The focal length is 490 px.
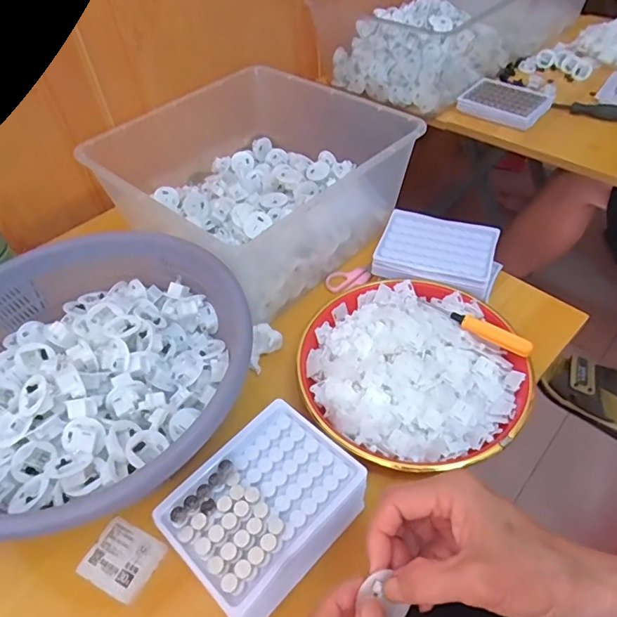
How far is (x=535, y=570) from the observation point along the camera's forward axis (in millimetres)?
241

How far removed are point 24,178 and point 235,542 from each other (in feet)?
1.846

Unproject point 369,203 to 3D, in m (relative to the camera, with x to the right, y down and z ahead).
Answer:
(0.079, -0.136, 0.634)

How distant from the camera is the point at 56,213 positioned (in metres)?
0.701

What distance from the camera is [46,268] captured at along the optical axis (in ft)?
1.627

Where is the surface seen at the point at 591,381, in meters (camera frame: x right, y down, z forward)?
(0.558, 0.144, 0.968)

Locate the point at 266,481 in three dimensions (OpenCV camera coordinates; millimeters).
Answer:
(-31, 130, 368)

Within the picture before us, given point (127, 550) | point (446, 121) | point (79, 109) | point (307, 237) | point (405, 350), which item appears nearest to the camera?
point (127, 550)

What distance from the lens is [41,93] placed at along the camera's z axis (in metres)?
0.622

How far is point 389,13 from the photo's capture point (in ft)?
2.921

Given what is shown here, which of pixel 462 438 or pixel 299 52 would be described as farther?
pixel 299 52

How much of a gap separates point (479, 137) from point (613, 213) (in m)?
0.250

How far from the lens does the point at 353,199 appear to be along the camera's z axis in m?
0.616

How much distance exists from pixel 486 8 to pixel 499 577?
3.355ft

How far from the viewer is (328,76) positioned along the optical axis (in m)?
0.928

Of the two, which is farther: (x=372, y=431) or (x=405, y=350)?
(x=405, y=350)

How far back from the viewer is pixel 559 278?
1.116 meters

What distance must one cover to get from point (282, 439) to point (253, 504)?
5.6 centimetres

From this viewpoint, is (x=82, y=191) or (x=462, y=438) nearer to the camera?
(x=462, y=438)

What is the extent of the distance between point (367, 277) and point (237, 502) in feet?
1.044

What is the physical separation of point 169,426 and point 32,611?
0.166 meters

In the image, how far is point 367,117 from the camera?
24.28 inches

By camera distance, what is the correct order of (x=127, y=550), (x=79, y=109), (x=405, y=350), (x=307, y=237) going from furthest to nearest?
(x=79, y=109) → (x=307, y=237) → (x=405, y=350) → (x=127, y=550)
